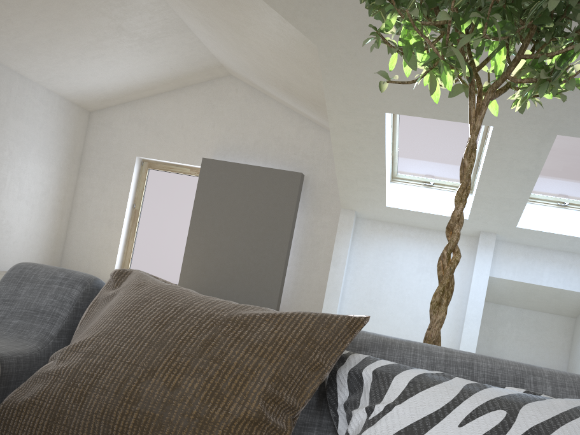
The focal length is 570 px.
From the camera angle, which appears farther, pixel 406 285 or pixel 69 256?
pixel 69 256

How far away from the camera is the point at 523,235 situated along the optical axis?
6.96 meters

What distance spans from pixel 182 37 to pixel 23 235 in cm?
379

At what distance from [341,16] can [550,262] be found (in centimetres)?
431

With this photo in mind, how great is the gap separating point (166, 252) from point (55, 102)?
9.22ft

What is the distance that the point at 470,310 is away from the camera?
7041 mm

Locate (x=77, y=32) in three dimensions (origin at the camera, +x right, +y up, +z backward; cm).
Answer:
(-266, 231, -753)

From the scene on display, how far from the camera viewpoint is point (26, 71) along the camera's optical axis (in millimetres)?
8254

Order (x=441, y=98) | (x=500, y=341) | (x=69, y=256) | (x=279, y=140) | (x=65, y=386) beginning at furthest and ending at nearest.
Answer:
(x=69, y=256) → (x=279, y=140) → (x=500, y=341) → (x=441, y=98) → (x=65, y=386)

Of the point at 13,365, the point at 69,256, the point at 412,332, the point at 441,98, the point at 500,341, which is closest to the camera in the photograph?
the point at 13,365

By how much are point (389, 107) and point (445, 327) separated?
10.5ft

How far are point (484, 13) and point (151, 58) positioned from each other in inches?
304

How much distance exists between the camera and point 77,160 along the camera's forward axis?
32.0 ft

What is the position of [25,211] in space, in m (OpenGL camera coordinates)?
(-3.93, 0.08, -8.73)

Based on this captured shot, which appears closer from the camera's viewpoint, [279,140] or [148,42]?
[148,42]

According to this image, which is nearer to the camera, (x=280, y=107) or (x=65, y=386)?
(x=65, y=386)

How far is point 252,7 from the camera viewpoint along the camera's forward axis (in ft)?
17.2

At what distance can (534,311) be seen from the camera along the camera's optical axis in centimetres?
778

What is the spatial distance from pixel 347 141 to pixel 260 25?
4.94ft

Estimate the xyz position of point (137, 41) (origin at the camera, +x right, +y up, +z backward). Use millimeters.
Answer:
(-2031, 2345, -7964)

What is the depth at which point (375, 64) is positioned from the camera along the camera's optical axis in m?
5.13

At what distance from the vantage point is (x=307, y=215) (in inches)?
345

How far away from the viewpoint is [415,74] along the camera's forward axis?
5096 millimetres
